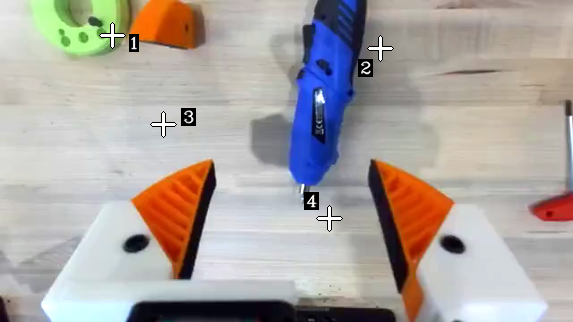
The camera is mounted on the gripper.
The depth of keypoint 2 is 0.32 m.
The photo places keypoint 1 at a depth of 0.31 m.
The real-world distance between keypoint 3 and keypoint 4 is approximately 0.21 m.
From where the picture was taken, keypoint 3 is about 0.35 m away.
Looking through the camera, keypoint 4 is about 0.37 m away.
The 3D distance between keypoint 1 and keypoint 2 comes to 0.26 m.
